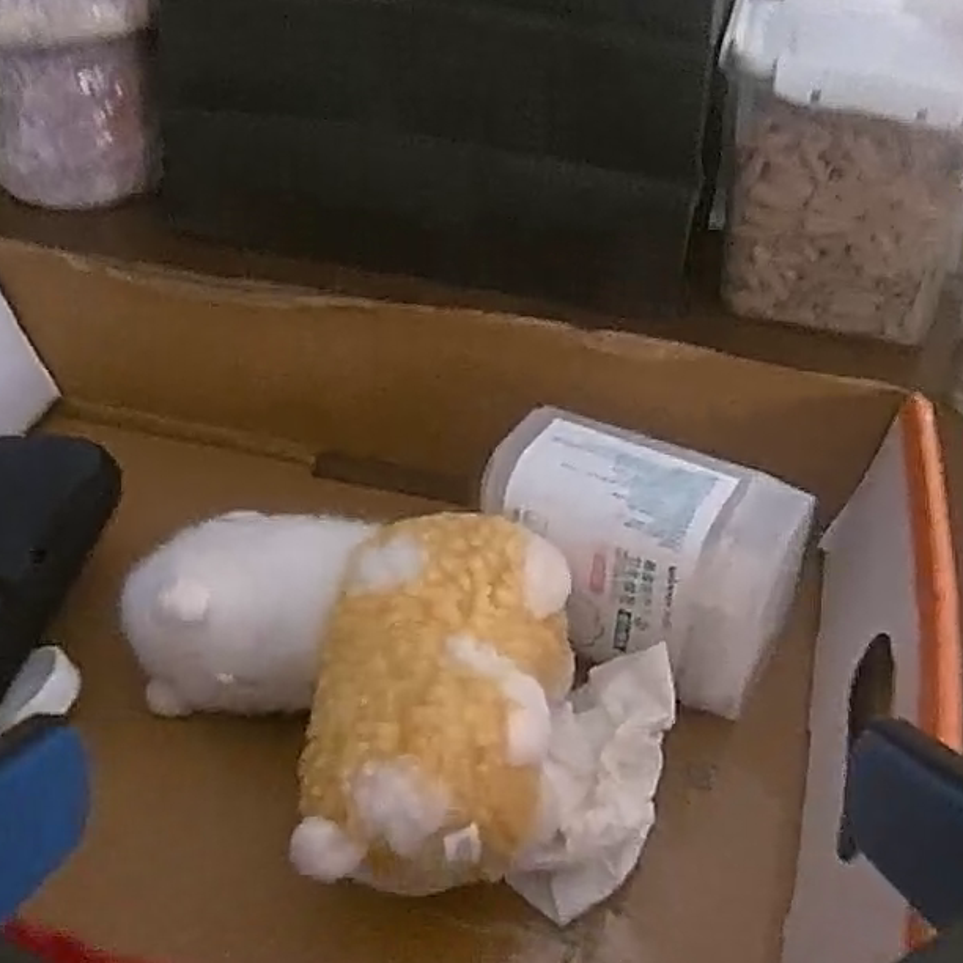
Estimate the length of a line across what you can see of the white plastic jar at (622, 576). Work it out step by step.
Physical size: about 6.1 cm
Opposite edges: (587, 657), (679, 446)
Apparent size = sqrt((679 - 587)^2 + (657 - 446)^2) = 230 px
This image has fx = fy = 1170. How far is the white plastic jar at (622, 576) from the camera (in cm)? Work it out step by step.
Distance = focal length * physical size / apparent size = 1170 * 6.1 / 230 = 31.0 cm
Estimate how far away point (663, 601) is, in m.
0.298
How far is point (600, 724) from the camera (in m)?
0.290
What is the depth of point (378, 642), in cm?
26.6
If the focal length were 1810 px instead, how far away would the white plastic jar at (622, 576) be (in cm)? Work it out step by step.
Distance = focal length * physical size / apparent size = 1810 * 6.1 / 230 = 48.0 cm
